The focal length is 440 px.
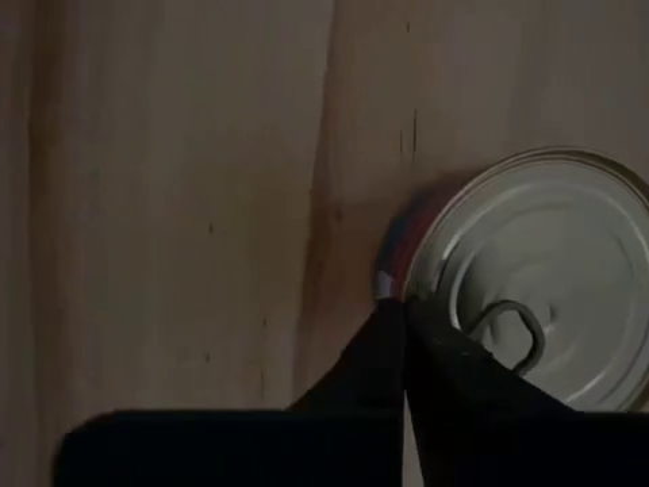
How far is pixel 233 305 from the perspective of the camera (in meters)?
0.141

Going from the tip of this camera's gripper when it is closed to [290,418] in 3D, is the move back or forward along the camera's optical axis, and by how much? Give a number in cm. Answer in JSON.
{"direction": "back", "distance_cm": 7.2}

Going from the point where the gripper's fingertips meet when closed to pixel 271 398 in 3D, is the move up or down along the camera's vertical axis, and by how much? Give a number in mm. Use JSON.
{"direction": "down", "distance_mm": 31}

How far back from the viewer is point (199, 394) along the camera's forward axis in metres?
0.144

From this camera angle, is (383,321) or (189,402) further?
(189,402)

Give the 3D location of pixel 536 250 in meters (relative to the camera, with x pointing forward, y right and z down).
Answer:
(0.125, 0.063, 0.002)

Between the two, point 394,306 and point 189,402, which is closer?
point 394,306

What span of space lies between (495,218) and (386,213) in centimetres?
3.6

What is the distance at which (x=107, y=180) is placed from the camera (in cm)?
13.2

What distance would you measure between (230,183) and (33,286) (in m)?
0.063

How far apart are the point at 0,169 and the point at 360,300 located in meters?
0.108

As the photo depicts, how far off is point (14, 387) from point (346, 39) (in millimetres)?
142

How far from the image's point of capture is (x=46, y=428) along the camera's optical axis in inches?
5.49

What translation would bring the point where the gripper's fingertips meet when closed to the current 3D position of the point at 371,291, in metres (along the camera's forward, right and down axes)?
(0.038, -0.006, -0.004)

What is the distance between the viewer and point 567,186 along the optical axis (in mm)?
120

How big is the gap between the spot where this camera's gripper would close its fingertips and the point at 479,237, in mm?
35

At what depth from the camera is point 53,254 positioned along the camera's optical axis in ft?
0.436

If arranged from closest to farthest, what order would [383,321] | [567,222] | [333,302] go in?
[383,321], [567,222], [333,302]

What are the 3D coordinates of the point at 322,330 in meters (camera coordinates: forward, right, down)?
(0.145, 0.000, 0.029)

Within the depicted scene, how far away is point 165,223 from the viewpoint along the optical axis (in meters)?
0.135

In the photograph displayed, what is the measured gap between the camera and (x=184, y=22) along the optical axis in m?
0.128

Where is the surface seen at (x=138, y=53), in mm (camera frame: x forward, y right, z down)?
(128, -51, -53)

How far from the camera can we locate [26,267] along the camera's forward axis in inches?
5.21

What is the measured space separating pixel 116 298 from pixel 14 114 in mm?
56

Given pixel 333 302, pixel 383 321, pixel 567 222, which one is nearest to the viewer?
pixel 383 321
